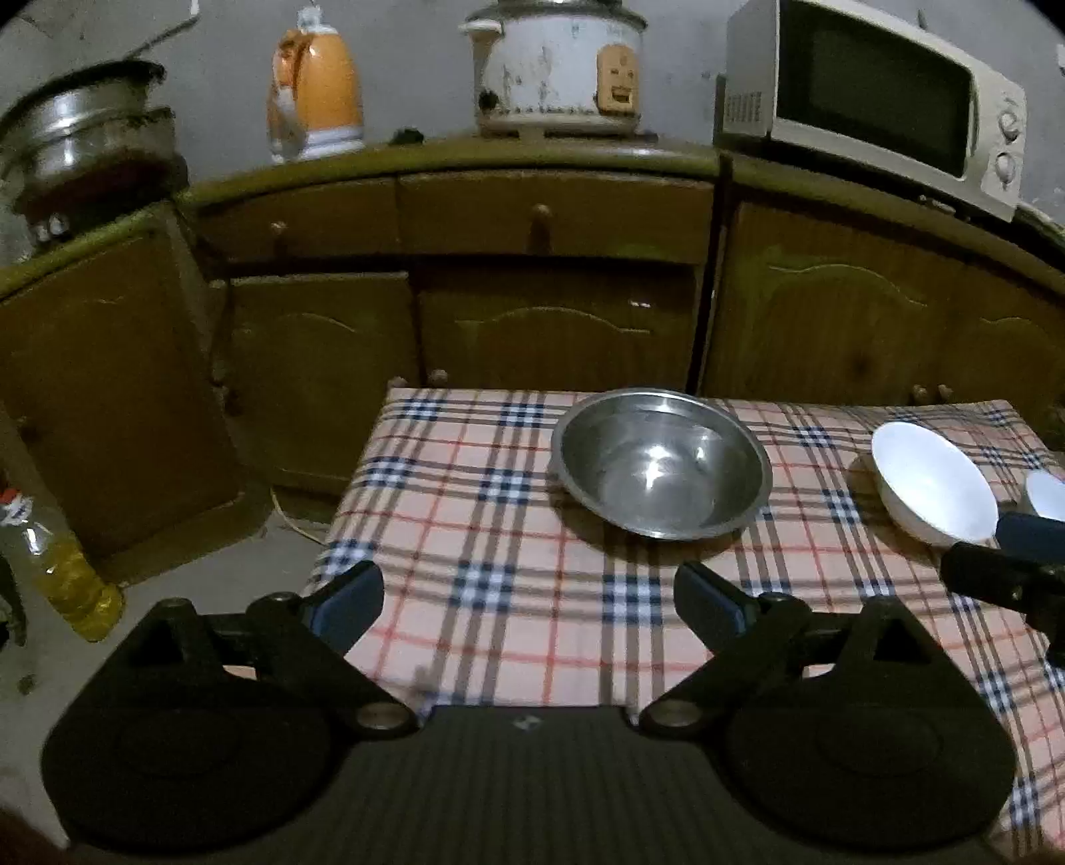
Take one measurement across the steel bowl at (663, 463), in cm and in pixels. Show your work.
Actual size ~ 17.3 cm
Edges: (553, 429), (768, 500)
Size in pixels = sqrt((768 - 553)**2 + (500 - 429)**2) = 226 px
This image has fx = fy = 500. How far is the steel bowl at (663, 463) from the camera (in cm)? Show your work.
Distance = focal length * actual size / size in pixels = 500 * 17.3 / 226 = 38.3 cm
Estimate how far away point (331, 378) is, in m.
0.730
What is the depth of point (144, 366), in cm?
64.2
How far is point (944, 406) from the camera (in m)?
0.547
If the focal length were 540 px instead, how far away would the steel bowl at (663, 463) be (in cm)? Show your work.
Distance = focal length * actual size / size in pixels = 540 * 17.3 / 226 = 41.3 cm
